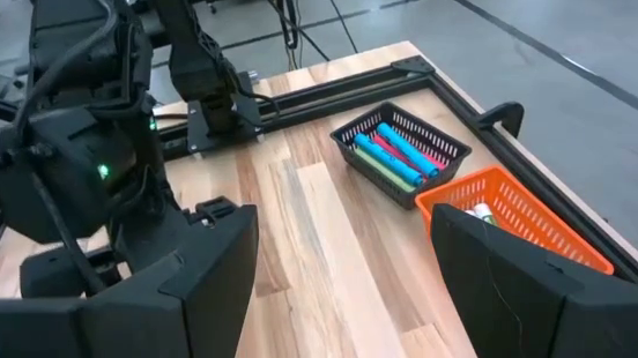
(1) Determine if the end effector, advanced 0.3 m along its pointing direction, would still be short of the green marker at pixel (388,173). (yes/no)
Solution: Yes
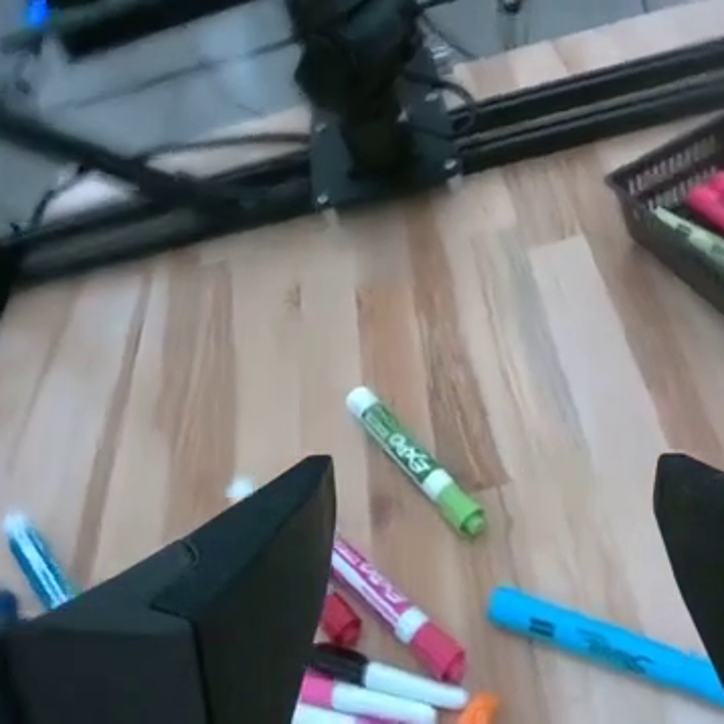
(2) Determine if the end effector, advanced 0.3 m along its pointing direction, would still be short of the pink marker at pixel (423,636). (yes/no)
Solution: No
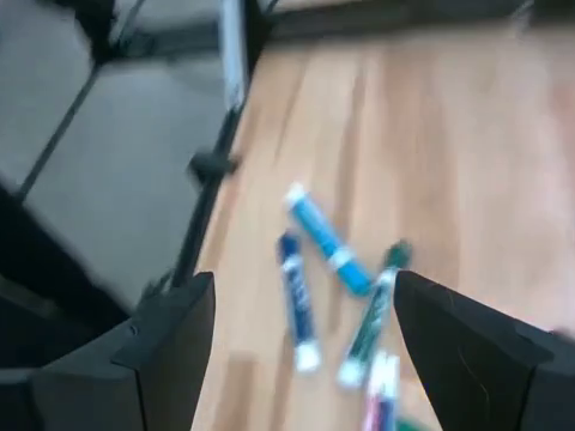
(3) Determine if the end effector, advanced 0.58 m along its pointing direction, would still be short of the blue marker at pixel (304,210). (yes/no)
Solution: No
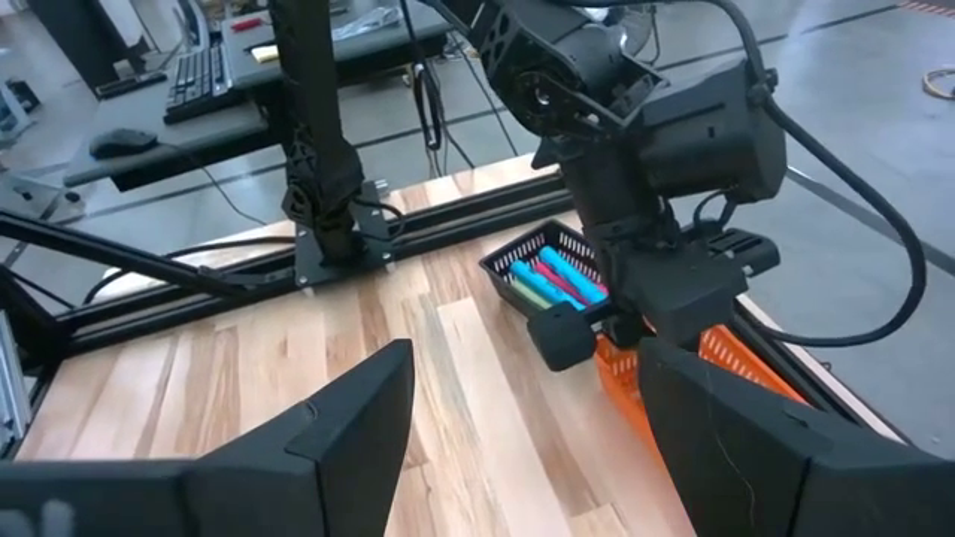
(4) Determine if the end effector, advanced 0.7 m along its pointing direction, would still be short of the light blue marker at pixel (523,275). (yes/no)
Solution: No
